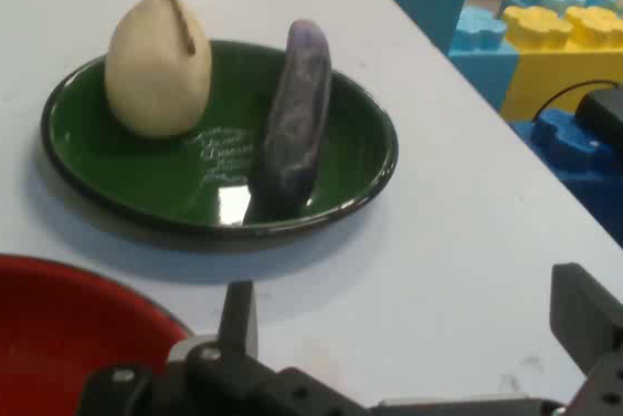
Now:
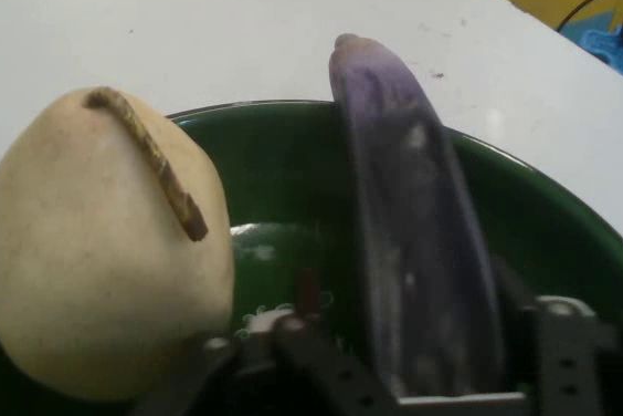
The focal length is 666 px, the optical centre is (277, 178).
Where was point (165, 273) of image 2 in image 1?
[176, 66]
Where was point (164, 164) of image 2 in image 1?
[184, 23]
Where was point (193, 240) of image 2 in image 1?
[189, 55]
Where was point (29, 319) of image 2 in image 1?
[121, 71]
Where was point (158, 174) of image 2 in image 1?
[182, 26]
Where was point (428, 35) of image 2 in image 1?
[369, 47]
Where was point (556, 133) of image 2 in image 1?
[413, 101]
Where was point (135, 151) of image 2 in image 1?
[175, 17]
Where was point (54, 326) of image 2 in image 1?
[129, 76]
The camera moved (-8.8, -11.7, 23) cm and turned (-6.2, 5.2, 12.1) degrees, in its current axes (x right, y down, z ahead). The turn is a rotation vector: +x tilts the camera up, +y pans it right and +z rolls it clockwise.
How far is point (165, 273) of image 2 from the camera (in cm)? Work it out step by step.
In image 1: (176, 66)
Lens distortion: small
Without the rotation = (176, 66) rotated by (6.2, -5.2, -12.1) degrees = (80, 19)
Disparity in y = 19 - 273 = -254 px
Pixels from centre = 19 - 178 = -159 px
Depth = (focal length * move down - pixels from centre * move ahead) / disparity = (666 * (-11.7) - (-159) * 23) / (-254) = (-7792.2 - (-3657)) / (-254) = -4135.2 / (-254) = 16.3 cm
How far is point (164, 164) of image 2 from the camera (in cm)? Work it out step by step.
In image 1: (184, 23)
Lens distortion: small
Without the rotation = (184, 23) rotated by (6.2, -5.2, -12.1) degrees = (78, -28)
Disparity in y = -28 - 164 = -192 px
Pixels from centre = -28 - 178 = -206 px
Depth = (focal length * move down - pixels from centre * move ahead) / disparity = (666 * (-11.7) - (-206) * 23) / (-192) = (-7792.2 - (-4738)) / (-192) = -3054.2 / (-192) = 15.9 cm
